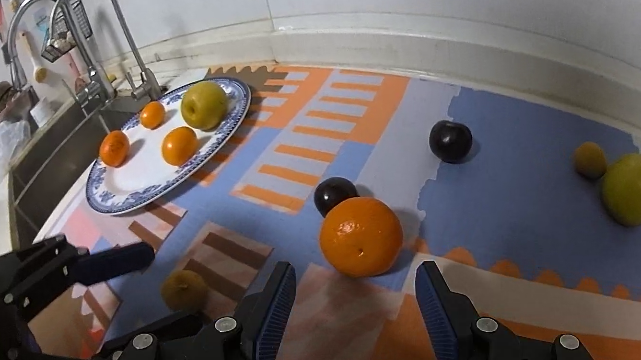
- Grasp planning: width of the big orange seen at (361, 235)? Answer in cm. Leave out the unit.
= 4.0
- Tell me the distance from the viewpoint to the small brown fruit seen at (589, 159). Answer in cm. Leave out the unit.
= 16.5
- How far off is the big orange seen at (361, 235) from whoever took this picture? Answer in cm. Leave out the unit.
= 13.2
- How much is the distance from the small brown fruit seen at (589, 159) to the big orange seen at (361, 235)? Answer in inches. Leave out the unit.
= 6.9
